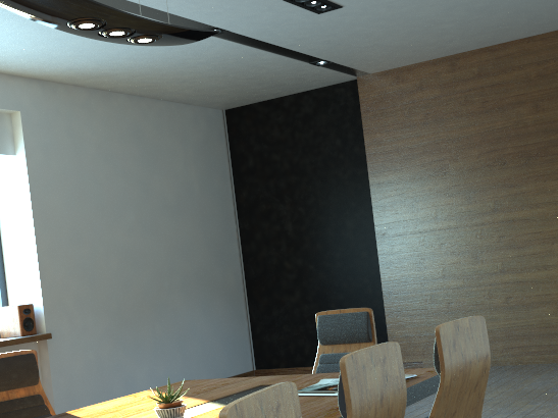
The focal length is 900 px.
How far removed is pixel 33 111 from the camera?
31.4 ft

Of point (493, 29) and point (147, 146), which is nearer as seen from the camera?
point (493, 29)

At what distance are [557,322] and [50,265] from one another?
5620 mm

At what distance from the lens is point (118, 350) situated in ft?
33.2

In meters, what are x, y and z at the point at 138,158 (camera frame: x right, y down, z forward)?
(-1.68, -0.60, 10.91)

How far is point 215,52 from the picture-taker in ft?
30.9

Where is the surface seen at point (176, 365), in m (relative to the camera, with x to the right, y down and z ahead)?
(-1.24, 1.91, 10.96)

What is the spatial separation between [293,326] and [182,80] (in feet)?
12.0

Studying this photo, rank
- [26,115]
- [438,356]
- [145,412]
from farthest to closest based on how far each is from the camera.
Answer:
1. [26,115]
2. [145,412]
3. [438,356]

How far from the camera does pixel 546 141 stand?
33.5 ft

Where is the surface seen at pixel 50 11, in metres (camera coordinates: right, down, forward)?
(-0.93, -0.80, 3.74)

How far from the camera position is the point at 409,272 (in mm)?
11059

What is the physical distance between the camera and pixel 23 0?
3631mm

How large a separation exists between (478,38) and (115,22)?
6.92m

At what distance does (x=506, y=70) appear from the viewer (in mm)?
10452

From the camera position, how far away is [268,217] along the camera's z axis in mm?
12233

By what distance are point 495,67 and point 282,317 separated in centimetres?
427

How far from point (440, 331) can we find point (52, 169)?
7.04 metres

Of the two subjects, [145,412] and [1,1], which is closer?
[1,1]

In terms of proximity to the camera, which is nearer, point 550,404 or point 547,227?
point 550,404

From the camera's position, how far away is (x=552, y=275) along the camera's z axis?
1016cm

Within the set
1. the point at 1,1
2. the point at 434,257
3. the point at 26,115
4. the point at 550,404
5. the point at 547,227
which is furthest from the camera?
the point at 434,257

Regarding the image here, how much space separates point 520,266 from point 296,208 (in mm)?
3127
